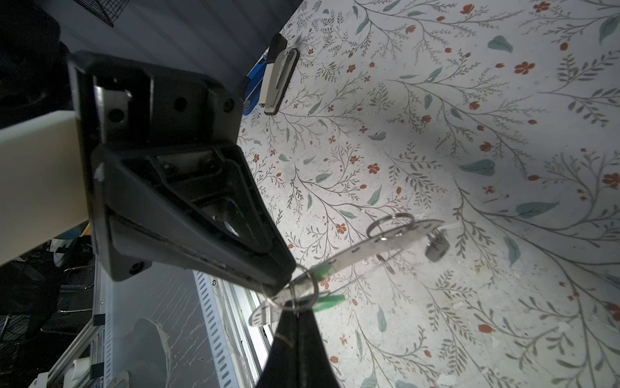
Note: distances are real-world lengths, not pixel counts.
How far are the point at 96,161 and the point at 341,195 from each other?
0.961ft

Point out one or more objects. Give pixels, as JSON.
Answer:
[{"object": "keyring", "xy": [386, 242]}]

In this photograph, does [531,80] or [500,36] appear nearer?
[531,80]

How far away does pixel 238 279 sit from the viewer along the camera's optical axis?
0.289 ft

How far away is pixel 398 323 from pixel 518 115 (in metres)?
0.261

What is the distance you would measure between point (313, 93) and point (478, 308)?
39.7 cm

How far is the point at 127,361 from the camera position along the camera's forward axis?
1.648ft

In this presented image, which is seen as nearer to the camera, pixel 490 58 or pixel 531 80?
pixel 531 80

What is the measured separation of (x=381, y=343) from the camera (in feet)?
0.836

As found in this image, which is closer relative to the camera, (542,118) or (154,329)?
(542,118)

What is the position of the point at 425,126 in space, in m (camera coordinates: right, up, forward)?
(0.176, 0.080, 0.300)

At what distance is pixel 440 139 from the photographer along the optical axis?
286mm

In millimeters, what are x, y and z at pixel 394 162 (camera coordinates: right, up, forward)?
(136, 35, 310)

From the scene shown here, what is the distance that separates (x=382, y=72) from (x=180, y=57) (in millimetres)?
482

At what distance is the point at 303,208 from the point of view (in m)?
0.370

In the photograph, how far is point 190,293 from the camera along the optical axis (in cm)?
45.5

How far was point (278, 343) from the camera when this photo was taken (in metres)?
0.068

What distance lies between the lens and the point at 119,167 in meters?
0.083
